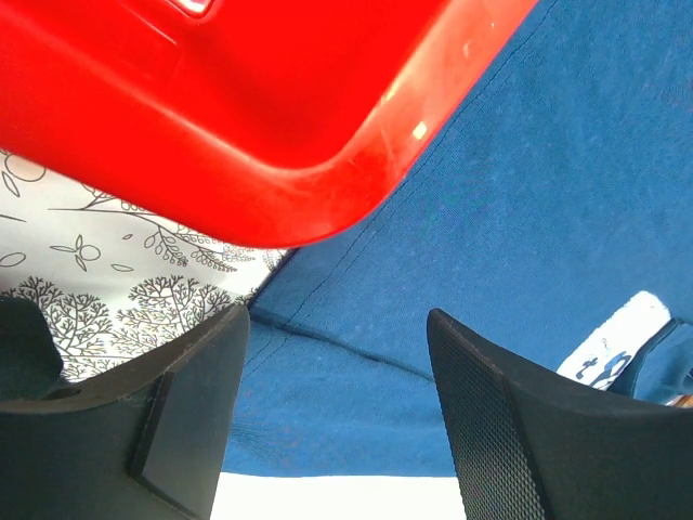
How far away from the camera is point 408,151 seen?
62 mm

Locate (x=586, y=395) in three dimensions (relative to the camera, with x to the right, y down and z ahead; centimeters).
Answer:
(4.4, 2.3, 7.4)

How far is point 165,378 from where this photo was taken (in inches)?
3.27

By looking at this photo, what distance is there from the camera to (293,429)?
8.95 inches

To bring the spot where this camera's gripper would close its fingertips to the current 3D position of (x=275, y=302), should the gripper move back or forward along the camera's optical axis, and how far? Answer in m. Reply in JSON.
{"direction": "forward", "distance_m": 0.024}

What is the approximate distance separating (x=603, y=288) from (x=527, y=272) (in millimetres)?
91

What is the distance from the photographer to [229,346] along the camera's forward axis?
12.6 centimetres

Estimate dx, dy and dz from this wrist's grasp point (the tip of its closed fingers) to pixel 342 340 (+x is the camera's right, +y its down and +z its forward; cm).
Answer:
(0.4, 1.9, 5.6)

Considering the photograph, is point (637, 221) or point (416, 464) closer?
point (637, 221)

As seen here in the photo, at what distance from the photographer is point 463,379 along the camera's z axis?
104mm

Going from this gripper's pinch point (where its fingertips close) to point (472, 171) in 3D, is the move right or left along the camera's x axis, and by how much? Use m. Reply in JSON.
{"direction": "right", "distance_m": 0.058}

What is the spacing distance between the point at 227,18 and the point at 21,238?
0.086m

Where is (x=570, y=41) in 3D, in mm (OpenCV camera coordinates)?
(89, -85, 160)

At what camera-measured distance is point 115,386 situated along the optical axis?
0.253ft

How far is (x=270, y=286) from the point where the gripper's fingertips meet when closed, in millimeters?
32

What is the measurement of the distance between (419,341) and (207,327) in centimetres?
14.1

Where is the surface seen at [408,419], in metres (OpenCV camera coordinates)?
(0.046, 0.100, 0.272)

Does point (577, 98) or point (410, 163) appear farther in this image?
point (577, 98)

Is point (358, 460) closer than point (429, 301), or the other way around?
point (429, 301)

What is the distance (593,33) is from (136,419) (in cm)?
19.9

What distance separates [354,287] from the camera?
188 millimetres

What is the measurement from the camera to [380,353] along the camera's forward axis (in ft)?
0.732

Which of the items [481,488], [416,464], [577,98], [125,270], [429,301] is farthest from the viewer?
[416,464]

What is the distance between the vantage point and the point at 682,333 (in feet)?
1.311

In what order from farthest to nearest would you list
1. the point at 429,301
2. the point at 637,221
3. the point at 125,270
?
the point at 637,221 → the point at 429,301 → the point at 125,270

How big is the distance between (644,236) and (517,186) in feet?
0.455

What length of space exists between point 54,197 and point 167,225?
32 millimetres
